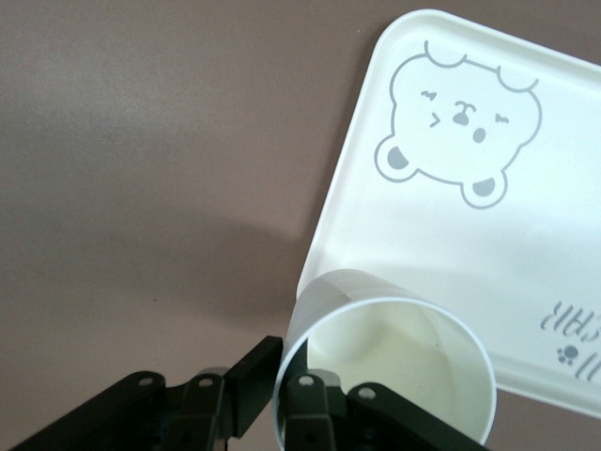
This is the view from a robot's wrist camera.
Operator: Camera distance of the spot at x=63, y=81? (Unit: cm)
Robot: Estimated at 23.6 centimetres.
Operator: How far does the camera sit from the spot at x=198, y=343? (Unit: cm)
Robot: 26.6 centimetres from the camera.
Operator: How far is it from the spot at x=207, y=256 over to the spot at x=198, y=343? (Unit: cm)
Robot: approx 6.6 centimetres
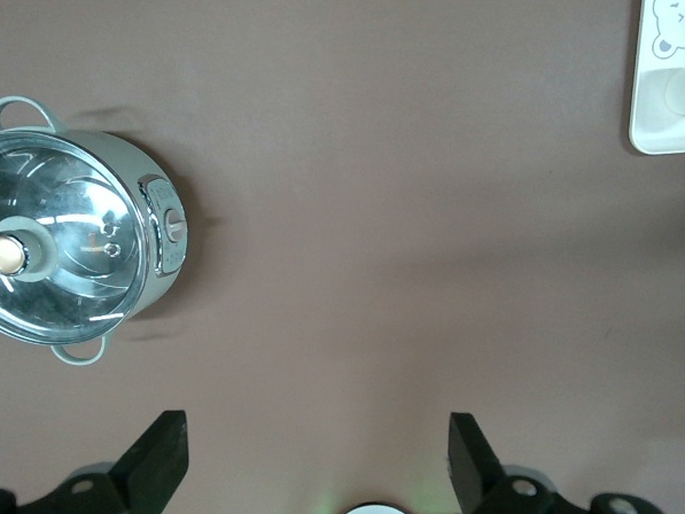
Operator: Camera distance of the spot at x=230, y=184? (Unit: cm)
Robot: Estimated at 60.8 centimetres.
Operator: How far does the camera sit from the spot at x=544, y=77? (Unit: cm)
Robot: 57.0 centimetres from the camera.
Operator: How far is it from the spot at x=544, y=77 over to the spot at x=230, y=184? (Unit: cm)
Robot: approx 43.3 centimetres
